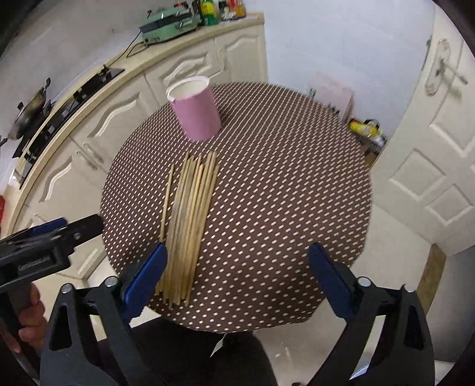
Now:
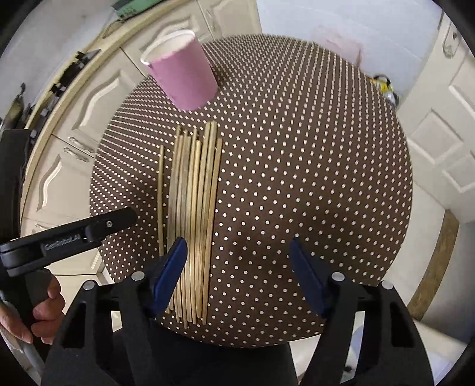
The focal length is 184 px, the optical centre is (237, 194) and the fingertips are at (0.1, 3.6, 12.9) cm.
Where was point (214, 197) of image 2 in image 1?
[208, 206]
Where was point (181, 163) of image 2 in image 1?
[186, 179]
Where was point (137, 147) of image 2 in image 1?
[151, 163]
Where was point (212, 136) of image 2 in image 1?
[212, 162]
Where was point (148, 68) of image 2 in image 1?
[171, 103]
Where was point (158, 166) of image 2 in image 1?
[168, 180]
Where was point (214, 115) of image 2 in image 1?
[215, 147]
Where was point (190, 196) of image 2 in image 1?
[190, 204]
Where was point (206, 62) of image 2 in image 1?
[214, 104]
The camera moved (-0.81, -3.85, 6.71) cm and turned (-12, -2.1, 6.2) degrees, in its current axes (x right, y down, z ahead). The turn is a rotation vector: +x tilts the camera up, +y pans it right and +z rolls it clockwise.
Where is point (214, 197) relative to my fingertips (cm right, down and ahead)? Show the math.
Same point in image 1: (208, 206)
Lens distortion: small
Without the rotation = (208, 206) rotated by (12, 2.1, -6.2) degrees = (214, 170)
Disparity in y = 170 - 197 = -27 px
Pixels from centre = 170 - 194 = -24 px
Depth = (focal length * move down - pixels from centre * move ahead) / disparity = (184 * (-3.85) - (-24) * 6.71) / (-27) = (-708.4 - (-161.04)) / (-27) = -547.36 / (-27) = 20.3 cm
Right of the camera = (x - centre x) * depth / focal length = (214 - 237) * 20.3 / 184 = -2.5 cm
Down from the camera = (y - centre y) * depth / focal length = (197 - 194) * 20.3 / 184 = 0.3 cm
From the fingertips = (right, down, depth) - fingertips = (-2.5, 0.3, 20.3) - (0.1, 3.6, 12.9) = (-2.6, -3.3, 7.4) cm
Is that point where the fingertips would close? no
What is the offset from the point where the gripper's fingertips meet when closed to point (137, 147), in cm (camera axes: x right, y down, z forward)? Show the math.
Same point in image 1: (151, 163)
Lens distortion: too large to triangulate
Depth by eye: about 27.6 cm
Right of the camera: about -17.1 cm
Down from the camera: about -8.1 cm
From the fingertips = (right, down, depth) - fingertips = (-17.1, -8.1, 27.6) - (0.1, 3.6, 12.9) = (-17.2, -11.7, 14.7) cm
Is that point where the fingertips would close? no
